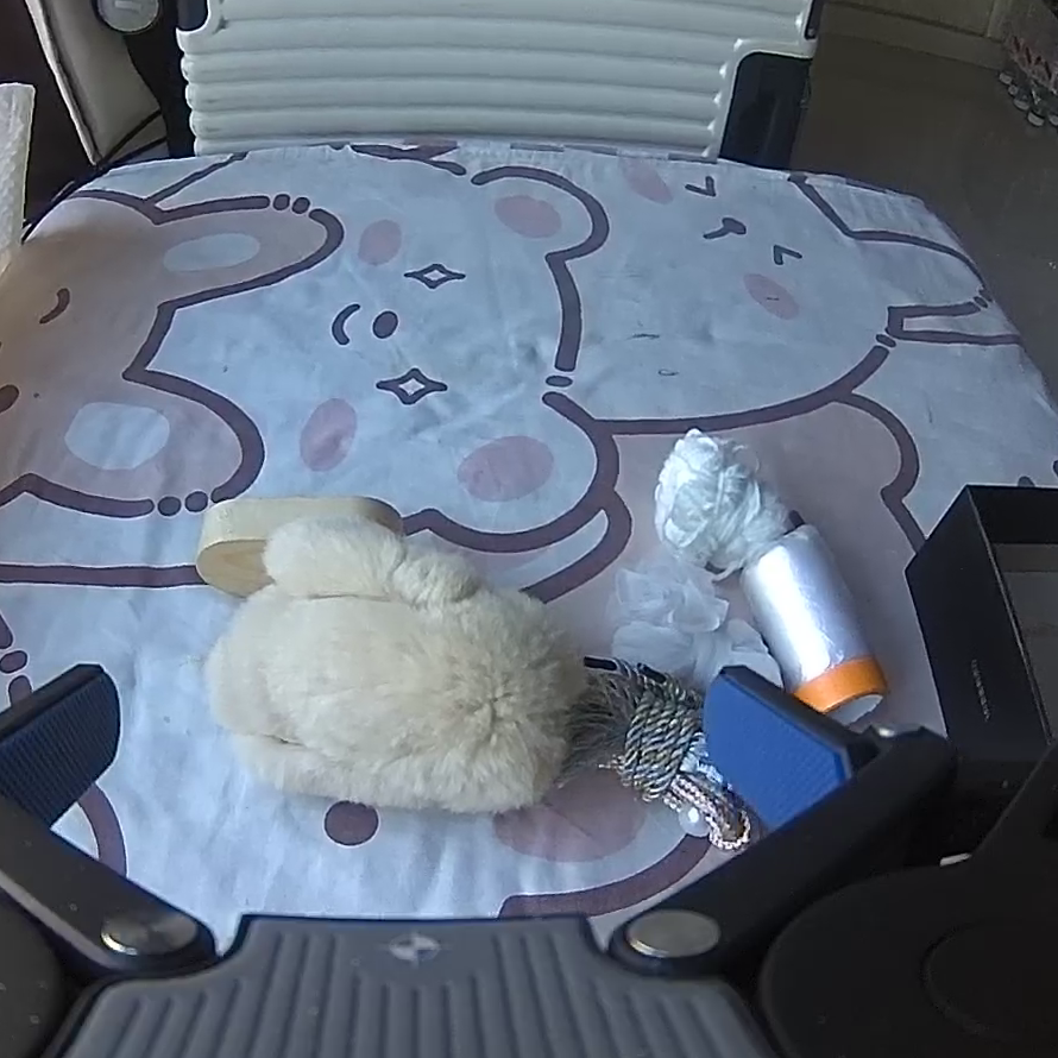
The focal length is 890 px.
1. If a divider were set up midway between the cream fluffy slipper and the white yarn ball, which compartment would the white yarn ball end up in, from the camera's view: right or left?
Right
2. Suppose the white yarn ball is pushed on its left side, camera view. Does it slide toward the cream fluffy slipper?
No
